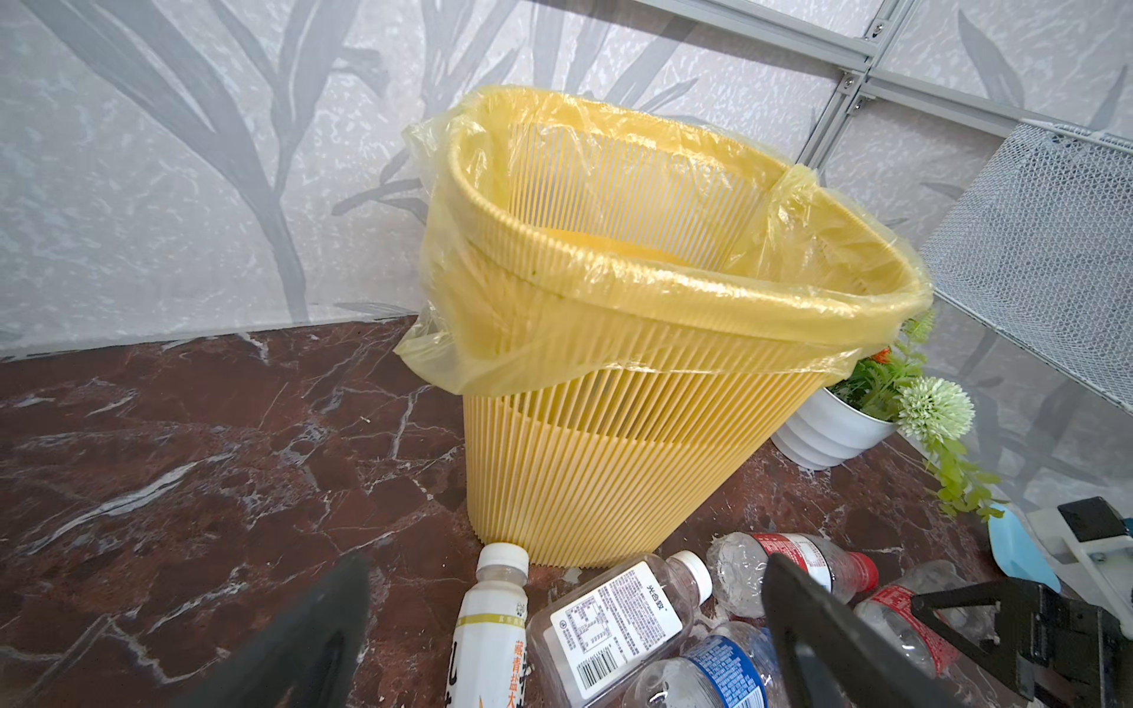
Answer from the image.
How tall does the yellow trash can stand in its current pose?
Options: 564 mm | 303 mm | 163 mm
303 mm

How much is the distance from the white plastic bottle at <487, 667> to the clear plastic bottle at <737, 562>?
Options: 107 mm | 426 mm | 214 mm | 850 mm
214 mm

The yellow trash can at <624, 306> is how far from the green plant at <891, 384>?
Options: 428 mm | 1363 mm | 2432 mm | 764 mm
428 mm

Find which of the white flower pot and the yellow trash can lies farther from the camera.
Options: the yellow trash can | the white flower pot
the white flower pot

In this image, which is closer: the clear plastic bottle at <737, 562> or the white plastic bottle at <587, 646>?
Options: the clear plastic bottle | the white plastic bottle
the white plastic bottle

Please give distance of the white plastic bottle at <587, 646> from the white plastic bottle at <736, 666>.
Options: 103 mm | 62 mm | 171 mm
103 mm

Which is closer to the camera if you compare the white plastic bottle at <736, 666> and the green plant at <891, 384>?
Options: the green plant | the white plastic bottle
the white plastic bottle

